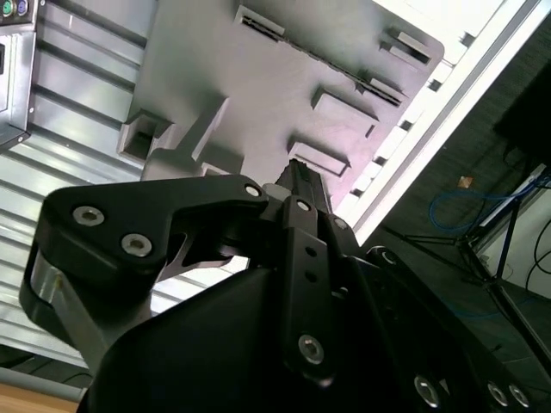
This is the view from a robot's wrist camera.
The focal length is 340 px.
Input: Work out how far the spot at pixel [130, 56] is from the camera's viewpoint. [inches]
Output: It's about 11 inches away.
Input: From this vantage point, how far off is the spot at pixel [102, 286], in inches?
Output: Approximately 3 inches.
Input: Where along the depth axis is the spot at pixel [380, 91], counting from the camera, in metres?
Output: Around 0.26 metres.
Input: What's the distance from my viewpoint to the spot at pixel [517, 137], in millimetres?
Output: It's about 1143 millimetres away.
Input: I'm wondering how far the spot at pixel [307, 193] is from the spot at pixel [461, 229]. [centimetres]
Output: It comes to 143 centimetres.
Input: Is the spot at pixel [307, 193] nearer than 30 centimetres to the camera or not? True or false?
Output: true
